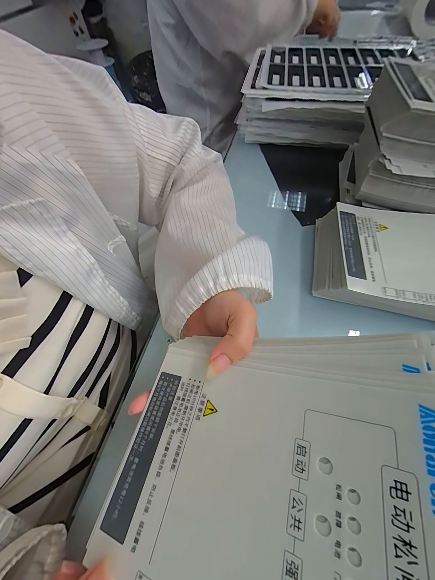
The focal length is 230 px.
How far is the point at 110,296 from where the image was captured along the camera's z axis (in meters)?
0.253

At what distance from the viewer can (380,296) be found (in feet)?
0.751

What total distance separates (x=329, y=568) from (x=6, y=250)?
0.254 metres

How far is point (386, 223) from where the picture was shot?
27.7cm

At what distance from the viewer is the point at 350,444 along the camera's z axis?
0.118 metres

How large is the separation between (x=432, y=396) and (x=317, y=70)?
0.518 meters

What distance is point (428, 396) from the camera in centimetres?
11.0

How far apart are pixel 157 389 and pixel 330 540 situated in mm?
132

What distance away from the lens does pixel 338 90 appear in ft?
1.167

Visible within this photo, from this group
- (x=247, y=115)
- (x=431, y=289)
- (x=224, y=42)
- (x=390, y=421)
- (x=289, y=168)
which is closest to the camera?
(x=390, y=421)

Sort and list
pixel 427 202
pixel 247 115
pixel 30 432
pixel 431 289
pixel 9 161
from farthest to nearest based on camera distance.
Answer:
pixel 247 115 → pixel 427 202 → pixel 431 289 → pixel 30 432 → pixel 9 161

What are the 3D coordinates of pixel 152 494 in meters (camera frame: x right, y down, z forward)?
(-0.041, 0.130, 0.146)

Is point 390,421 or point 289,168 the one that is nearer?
point 390,421

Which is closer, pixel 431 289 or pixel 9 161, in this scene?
pixel 9 161

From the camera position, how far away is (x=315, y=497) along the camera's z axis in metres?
0.114

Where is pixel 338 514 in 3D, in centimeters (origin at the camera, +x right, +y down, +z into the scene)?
(5.6, 10.4, 10.7)

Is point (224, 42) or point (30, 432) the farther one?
point (224, 42)

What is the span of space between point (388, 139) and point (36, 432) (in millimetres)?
452

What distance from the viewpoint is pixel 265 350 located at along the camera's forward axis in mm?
175

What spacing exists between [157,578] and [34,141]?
285 millimetres

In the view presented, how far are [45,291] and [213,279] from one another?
0.469 ft

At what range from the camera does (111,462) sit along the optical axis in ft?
0.872

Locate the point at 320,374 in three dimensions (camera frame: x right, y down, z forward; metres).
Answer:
(0.064, 0.052, 0.144)
